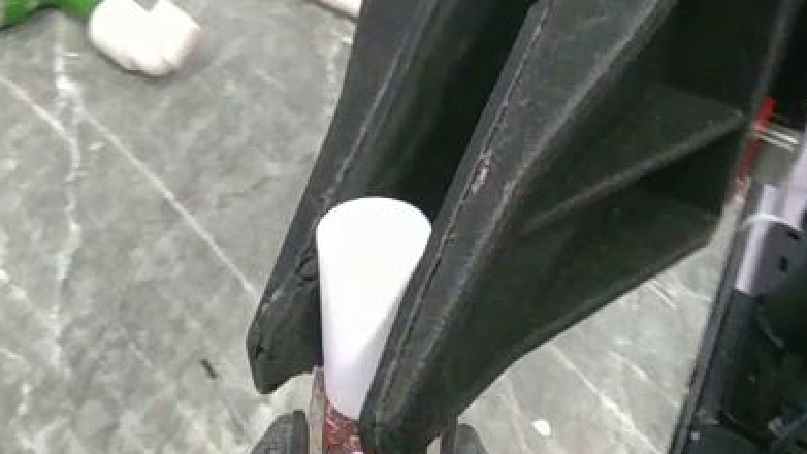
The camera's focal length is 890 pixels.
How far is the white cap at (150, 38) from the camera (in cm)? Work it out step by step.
True size ≈ 6.2 cm
Edge pixels: (102, 2), (181, 61)
Size in the image = √((181 − 102)² + (61 − 2)²) = 99 px
Distance from the camera = focal length × true size ÷ size in the image = 890 × 6.2 ÷ 99 = 55.7 cm
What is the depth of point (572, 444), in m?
0.504
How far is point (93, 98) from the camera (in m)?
0.561
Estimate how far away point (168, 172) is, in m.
0.541
